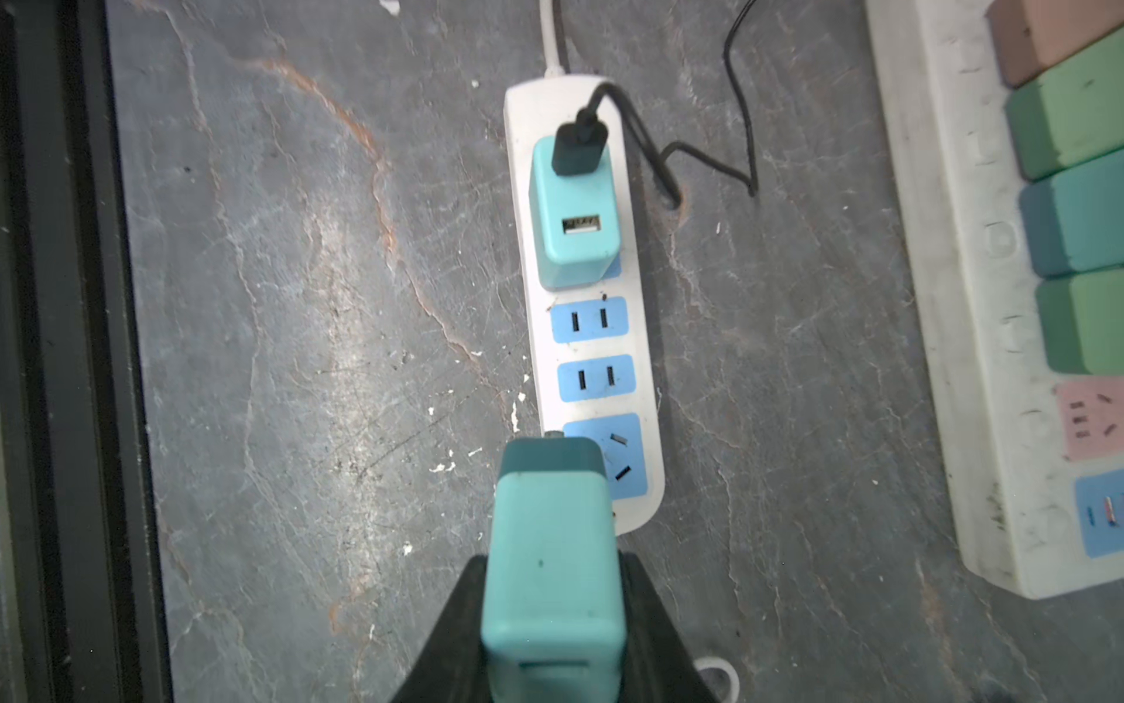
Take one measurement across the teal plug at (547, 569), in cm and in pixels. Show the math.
Real size ≈ 2.6 cm
Edge pixels: (487, 569), (619, 569)
Apparent size = 619 - 487 = 132 px
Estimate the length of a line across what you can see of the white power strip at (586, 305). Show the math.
Real size ≈ 5.2 cm
Edge pixels: (526, 313), (642, 298)
Apparent size = sqrt((642 - 526)^2 + (313 - 298)^2) = 117 px
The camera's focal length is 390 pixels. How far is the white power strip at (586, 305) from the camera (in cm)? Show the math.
Depth = focal length * real size / apparent size = 390 * 5.2 / 117 = 17.3 cm
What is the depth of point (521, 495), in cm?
8.7
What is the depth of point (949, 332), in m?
0.195
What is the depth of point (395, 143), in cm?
19.8
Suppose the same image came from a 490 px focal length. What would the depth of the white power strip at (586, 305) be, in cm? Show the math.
Depth = focal length * real size / apparent size = 490 * 5.2 / 117 = 21.8 cm
